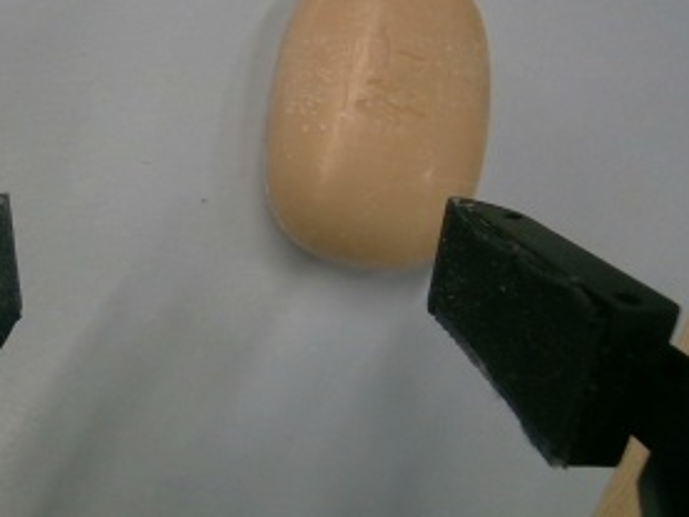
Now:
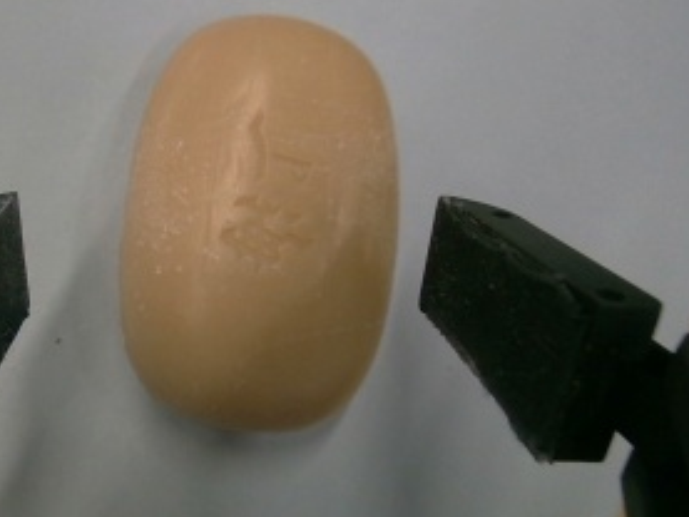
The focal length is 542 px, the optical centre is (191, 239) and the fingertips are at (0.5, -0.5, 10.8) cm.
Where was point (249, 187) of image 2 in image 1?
[378, 72]
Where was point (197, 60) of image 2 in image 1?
out of view
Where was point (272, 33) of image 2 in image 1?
out of view
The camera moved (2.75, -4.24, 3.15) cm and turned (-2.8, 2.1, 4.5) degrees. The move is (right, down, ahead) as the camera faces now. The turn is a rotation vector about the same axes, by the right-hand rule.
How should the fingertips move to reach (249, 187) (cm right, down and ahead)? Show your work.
Same point in image 1: (378, 72)
Lens distortion: small
Without the rotation = (378, 72) rotated by (2.8, -2.1, -4.5) degrees = (344, 31)
Disparity in y = 31 − 187 = -156 px
Pixels from centre = 31 − 239 = -208 px
Depth = (focal length × move down − pixels from centre × move ahead) ÷ disparity = (542 × (-4.24) − (-208) × 3.15) ÷ (-156) = (-2298.08 − (-655.2)) ÷ (-156) = -1642.88 ÷ (-156) = 10.5 cm
Right of the camera = (x − centre x) × depth ÷ focal length = (249 − 191) × 10.5 ÷ 542 = 1.1 cm
Down from the camera = (y − centre y) × depth ÷ focal length = (187 − 239) × 10.5 ÷ 542 = -1.0 cm
From the fingertips = (right, down, depth) − fingertips = (1.1, -1.0, 10.5) − (0.5, -0.5, 10.8) = (0.6, -0.5, -0.3) cm
Between the fingers? yes
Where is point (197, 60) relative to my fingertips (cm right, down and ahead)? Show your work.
Same point in image 1: out of view, so can't triangulate
Estimated depth ≈ 11.4 cm
Right of the camera = (x − centre x) × depth ÷ focal length = (197 − 191) × 11.4 ÷ 542 = 0.1 cm
Down from the camera = (y − centre y) × depth ÷ focal length = (60 − 239) × 11.4 ÷ 542 = -3.8 cm
From the fingertips = (right, down, depth) − fingertips = (0.1, -3.8, 11.4) − (0.5, -0.5, 10.8) = (-0.4, -3.3, 0.6) cm
Between the fingers? no
